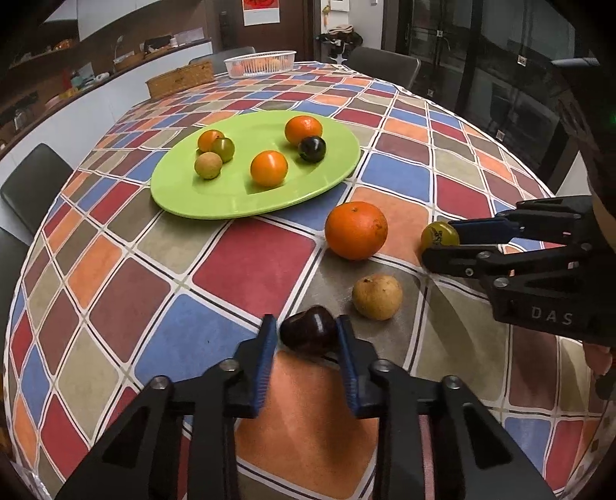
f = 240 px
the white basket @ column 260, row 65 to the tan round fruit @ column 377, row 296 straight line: 84.6 cm
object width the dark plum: 3.0 cm
